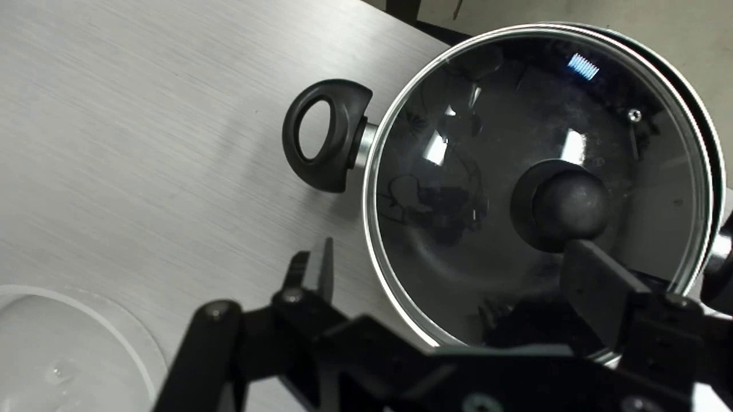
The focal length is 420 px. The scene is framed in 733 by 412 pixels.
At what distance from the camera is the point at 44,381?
435 millimetres

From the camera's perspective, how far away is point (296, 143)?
0.301 metres

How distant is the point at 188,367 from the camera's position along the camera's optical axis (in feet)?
0.289

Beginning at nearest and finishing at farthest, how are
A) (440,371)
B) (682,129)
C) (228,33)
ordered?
(440,371) → (682,129) → (228,33)

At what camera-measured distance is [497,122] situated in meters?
0.337

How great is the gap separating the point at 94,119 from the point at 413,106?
12.36 inches

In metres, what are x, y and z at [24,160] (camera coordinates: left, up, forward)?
(0.340, 0.047, 0.417)

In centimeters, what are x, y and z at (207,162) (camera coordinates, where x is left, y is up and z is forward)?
(15.6, 4.4, 41.0)

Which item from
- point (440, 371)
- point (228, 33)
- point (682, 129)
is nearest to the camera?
point (440, 371)

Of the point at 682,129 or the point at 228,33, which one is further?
the point at 228,33

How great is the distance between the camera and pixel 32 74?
408 millimetres

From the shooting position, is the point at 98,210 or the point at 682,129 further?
the point at 98,210

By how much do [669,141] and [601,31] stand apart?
0.093m

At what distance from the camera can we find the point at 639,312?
0.373 feet

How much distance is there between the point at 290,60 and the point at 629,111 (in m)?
0.288

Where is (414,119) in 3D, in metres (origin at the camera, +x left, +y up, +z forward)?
(-0.037, 0.069, 0.329)

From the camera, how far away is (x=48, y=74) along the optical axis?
1.337ft

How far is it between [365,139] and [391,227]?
8.1 centimetres

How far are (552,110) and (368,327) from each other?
11.53 inches

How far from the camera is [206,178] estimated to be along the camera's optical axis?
0.412 metres

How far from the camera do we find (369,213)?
0.295 m

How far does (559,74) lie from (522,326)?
0.675 ft

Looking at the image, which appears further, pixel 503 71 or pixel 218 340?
pixel 503 71
